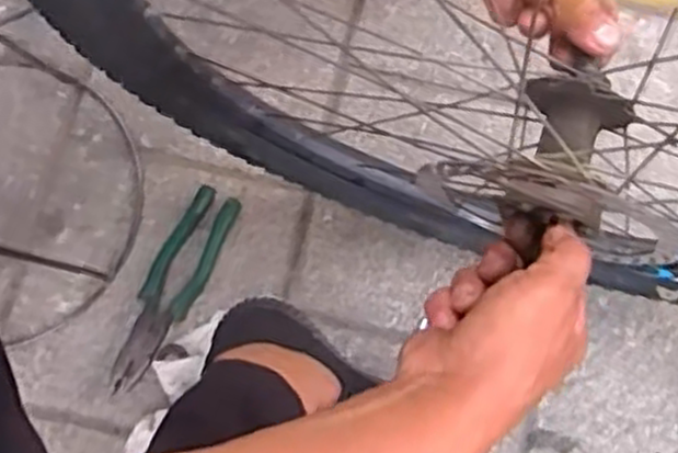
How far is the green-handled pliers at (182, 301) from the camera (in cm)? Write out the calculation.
Edges: (226, 199), (114, 394)
True span parallel to the image plane ≈ 21.2 cm
Span in pixels = √((226 - 114)² + (394 - 199)²) = 225 px
Focal length ≈ 830 px
Distance from the camera = focal length · true span / span in pixels = 830 · 21.2 / 225 = 78.2 cm
